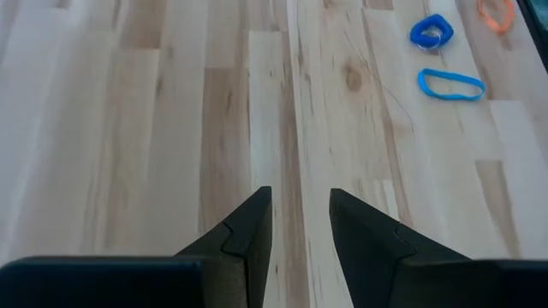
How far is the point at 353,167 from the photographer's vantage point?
0.260m

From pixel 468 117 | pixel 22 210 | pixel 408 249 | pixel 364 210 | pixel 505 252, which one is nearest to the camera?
pixel 408 249

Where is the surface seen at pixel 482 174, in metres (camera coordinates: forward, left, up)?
(0.275, -0.207, -0.018)

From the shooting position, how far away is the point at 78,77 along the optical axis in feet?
0.831

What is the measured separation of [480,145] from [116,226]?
0.353 metres

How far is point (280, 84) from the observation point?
27.9cm

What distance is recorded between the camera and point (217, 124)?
25.6 centimetres

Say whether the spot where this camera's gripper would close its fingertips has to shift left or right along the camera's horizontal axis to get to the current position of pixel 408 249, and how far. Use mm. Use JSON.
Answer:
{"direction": "right", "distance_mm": 19}

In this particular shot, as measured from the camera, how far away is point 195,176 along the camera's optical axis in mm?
238

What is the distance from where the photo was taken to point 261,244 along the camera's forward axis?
0.078 m

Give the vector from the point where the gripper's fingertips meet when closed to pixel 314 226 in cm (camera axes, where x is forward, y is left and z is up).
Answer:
(12.8, -2.3, -4.1)

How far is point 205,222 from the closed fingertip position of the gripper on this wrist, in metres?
0.140

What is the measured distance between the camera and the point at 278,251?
0.745ft

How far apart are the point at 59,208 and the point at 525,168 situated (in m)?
0.435

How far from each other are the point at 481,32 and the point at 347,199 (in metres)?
0.380

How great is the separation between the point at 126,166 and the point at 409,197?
254mm

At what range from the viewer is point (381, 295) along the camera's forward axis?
0.066 meters

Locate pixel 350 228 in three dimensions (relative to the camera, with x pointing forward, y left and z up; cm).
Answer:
(8.3, -2.2, -2.2)

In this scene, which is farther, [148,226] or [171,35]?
[171,35]

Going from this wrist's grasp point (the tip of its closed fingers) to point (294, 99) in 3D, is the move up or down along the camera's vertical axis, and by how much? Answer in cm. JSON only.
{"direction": "up", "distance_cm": 7.5}

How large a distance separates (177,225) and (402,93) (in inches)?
10.12

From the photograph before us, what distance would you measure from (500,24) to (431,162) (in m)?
0.233

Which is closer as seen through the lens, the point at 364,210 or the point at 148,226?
the point at 364,210

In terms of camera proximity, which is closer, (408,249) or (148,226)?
(408,249)

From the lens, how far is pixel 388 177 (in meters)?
0.261

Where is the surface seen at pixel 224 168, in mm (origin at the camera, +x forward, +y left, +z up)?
(244, 45, -11)

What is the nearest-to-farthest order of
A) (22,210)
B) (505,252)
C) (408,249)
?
1. (408,249)
2. (22,210)
3. (505,252)
